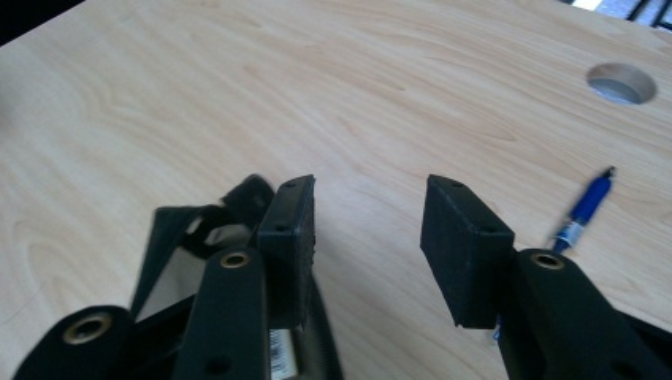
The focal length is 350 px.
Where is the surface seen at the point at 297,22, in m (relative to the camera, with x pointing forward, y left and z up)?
(0.362, 0.040, 0.176)

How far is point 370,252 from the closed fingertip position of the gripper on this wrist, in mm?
117

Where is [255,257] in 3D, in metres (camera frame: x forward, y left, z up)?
(0.072, 0.017, -0.014)

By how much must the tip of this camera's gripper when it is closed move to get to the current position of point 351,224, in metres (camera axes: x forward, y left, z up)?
(0.123, -0.002, -0.017)

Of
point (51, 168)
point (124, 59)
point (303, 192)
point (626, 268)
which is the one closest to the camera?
point (303, 192)

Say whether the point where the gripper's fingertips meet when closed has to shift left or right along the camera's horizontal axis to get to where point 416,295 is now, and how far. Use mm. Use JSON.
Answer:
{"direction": "right", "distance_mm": 40}

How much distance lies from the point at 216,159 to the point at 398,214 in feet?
0.493

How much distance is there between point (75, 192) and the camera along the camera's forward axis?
27.2 cm

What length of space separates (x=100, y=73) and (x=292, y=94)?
0.683 ft

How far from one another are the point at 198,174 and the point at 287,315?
0.714ft

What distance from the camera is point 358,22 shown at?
0.352m

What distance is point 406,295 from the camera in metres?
0.208

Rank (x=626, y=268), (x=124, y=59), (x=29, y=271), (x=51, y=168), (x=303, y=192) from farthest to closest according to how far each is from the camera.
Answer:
(x=124, y=59)
(x=51, y=168)
(x=29, y=271)
(x=626, y=268)
(x=303, y=192)

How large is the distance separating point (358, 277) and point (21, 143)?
1.065 ft

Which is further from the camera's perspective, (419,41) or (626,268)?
(419,41)

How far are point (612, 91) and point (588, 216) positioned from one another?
14.5 centimetres

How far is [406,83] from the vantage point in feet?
0.989

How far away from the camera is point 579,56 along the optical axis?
0.984ft

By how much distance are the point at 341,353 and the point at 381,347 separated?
0.89 inches

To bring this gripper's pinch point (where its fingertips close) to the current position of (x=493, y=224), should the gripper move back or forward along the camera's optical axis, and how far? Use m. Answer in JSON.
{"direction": "back", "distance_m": 0.036}

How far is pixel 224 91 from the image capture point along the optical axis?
0.317 m

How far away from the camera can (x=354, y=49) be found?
13.05 inches

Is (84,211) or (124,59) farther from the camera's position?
(124,59)

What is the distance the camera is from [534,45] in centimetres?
31.2

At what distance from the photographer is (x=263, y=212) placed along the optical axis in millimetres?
173

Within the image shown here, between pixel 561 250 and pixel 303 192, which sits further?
pixel 561 250

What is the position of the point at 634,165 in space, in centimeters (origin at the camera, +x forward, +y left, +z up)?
(24.0, -21.0, 1.7)
